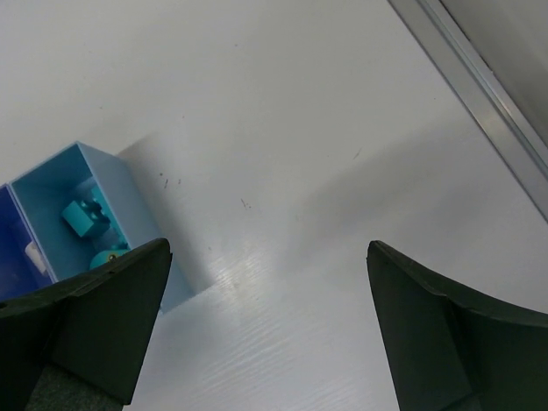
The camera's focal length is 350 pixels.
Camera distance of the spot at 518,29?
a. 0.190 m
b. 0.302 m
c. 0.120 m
b.
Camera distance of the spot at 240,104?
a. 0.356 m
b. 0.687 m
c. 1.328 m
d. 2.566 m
a.
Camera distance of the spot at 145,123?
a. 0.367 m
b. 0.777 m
a.
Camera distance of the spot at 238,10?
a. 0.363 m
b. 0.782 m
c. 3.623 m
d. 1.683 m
a.
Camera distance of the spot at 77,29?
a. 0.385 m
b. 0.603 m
a.
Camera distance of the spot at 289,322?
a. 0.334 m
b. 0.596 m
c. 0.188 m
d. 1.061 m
a.
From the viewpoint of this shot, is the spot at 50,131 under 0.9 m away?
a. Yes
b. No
a.
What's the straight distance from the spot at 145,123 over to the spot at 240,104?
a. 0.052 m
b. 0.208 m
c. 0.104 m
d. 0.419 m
c.
